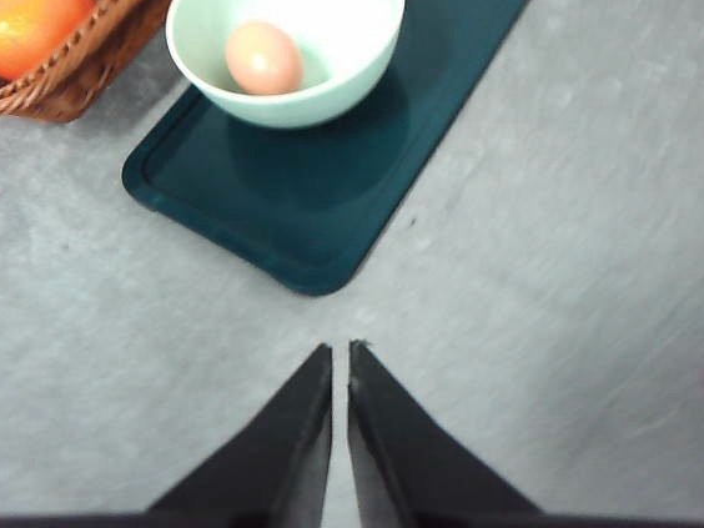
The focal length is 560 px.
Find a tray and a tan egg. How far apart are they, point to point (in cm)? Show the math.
Tray: at (298, 202), depth ~ 32.4 cm
Tan egg: at (262, 56), depth ~ 31.5 cm
Gap across the image ~ 8.3 cm
Depth gap = 32.4 - 31.5 = 0.9 cm
Distance = sqrt(gap across the image**2 + depth gap**2) = sqrt(8.3**2 + 0.9**2) = 8.3 cm
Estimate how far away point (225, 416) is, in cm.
28.0
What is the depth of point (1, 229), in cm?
34.9
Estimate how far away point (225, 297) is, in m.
0.308
